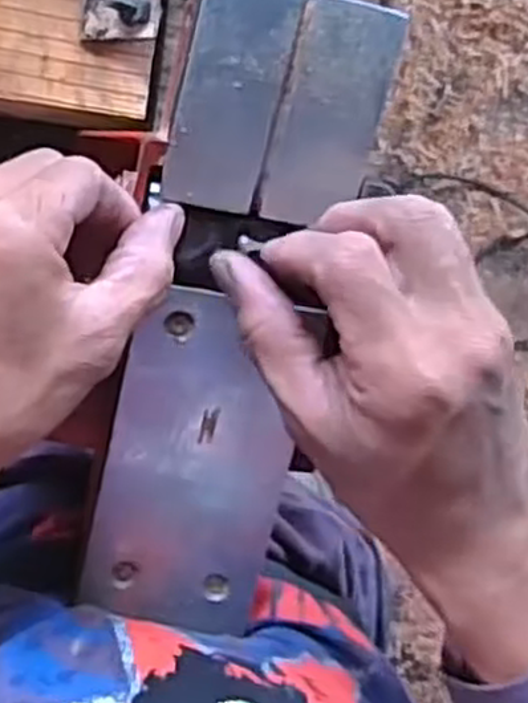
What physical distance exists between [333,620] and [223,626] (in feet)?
0.176

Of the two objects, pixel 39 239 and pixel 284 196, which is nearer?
pixel 39 239

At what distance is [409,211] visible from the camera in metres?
0.317

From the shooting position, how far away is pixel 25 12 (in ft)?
1.243

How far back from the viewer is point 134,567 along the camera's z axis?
41.1 cm

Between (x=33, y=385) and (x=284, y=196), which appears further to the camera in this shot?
(x=284, y=196)

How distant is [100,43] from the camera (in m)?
0.390

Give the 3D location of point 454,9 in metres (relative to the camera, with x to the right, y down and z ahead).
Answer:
(0.276, -0.498, 1.360)

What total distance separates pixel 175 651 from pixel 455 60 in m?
1.177

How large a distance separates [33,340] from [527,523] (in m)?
0.179

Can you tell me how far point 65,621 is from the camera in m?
0.374

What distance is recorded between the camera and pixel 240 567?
41.8cm

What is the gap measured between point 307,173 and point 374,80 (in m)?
0.042

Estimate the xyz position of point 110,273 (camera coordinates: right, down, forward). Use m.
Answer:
(-0.053, -0.027, 0.320)

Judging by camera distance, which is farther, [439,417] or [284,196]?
[284,196]

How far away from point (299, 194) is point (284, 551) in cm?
20.2

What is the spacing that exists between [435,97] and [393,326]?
1.163 m

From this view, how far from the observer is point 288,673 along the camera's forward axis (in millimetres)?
388

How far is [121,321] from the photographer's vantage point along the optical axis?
315 millimetres

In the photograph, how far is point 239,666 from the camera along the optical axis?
0.382 metres

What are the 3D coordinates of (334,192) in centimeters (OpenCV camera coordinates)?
(2.7, -6.1, 35.9)
